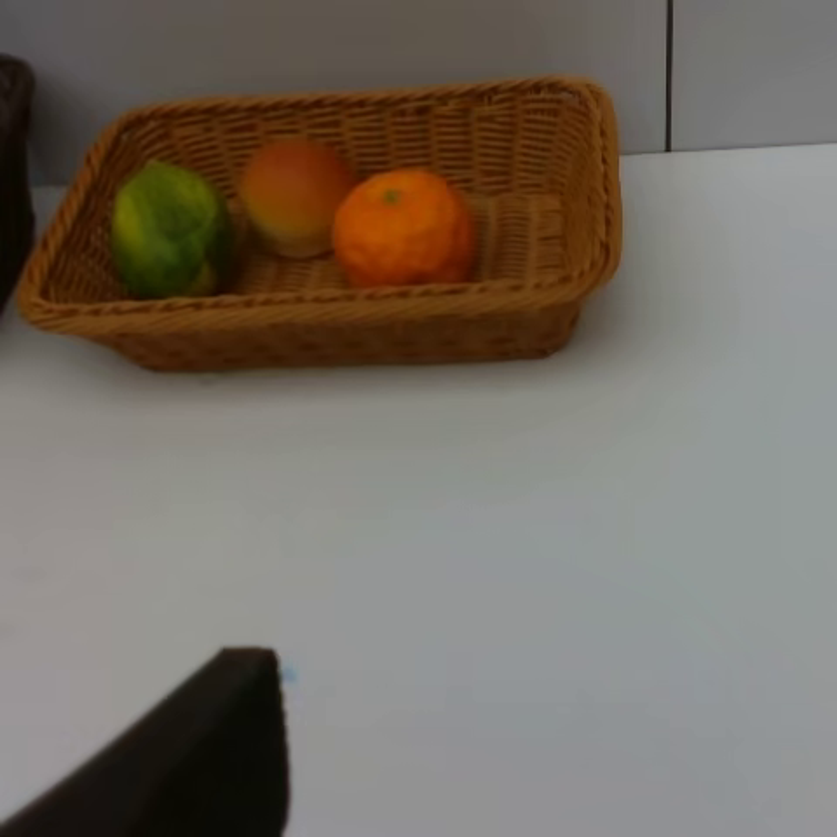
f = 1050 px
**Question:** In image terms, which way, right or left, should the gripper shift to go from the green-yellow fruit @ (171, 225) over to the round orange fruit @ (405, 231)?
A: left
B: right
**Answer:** B: right

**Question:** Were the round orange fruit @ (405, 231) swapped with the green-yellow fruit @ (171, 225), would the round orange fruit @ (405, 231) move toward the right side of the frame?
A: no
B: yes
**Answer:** A: no

